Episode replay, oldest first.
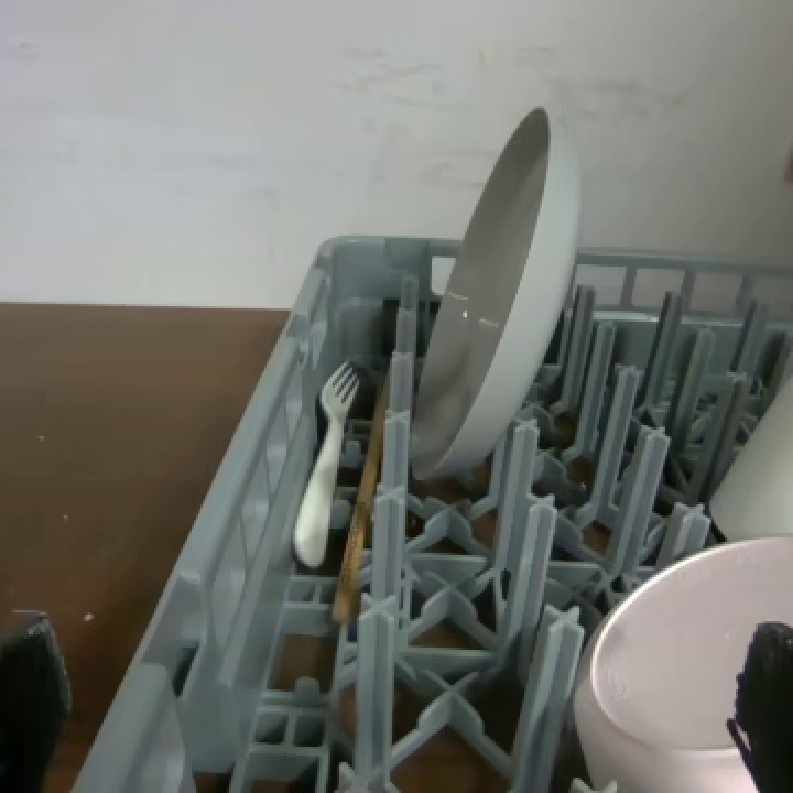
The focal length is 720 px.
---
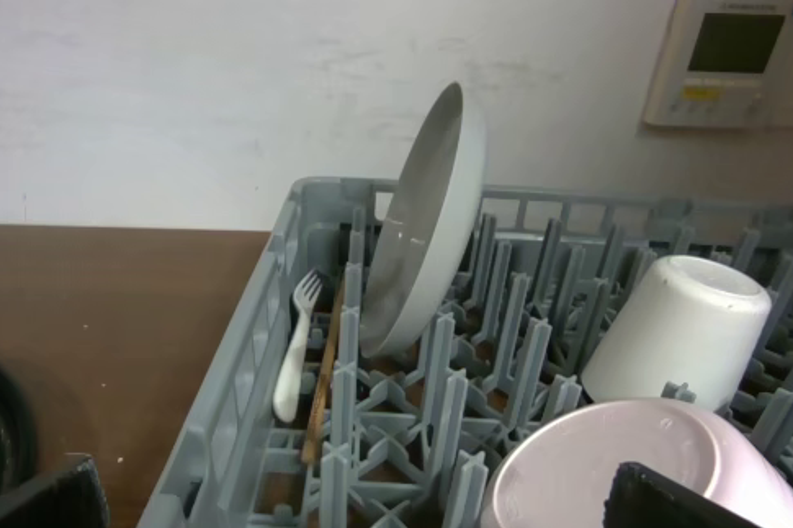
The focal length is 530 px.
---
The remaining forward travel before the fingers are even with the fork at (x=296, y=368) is 0.227m.
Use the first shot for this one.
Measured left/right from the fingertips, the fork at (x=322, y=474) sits 0.041m left.
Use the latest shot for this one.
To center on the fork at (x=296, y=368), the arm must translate left.
